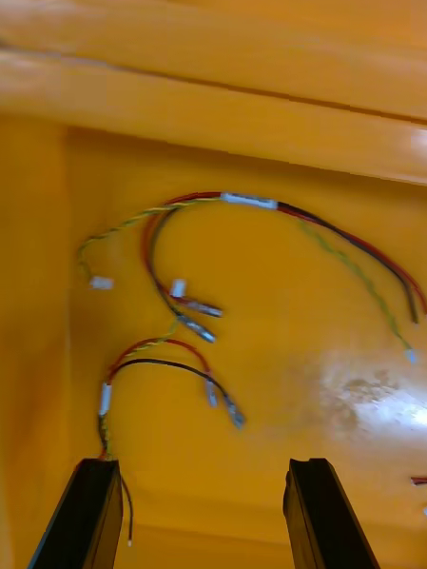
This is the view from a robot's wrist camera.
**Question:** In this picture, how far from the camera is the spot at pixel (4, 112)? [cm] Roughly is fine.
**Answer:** The spot at pixel (4, 112) sits about 10 cm away.

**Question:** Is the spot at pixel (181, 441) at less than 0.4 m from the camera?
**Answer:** Yes.

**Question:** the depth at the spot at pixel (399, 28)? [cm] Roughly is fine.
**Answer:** Estimated at 14 cm.

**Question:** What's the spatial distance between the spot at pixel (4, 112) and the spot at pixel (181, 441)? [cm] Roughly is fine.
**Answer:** Approximately 20 cm.

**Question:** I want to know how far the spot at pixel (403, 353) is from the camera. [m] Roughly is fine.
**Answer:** 0.20 m, roughly.

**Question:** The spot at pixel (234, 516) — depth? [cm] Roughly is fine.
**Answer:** That's 26 cm.

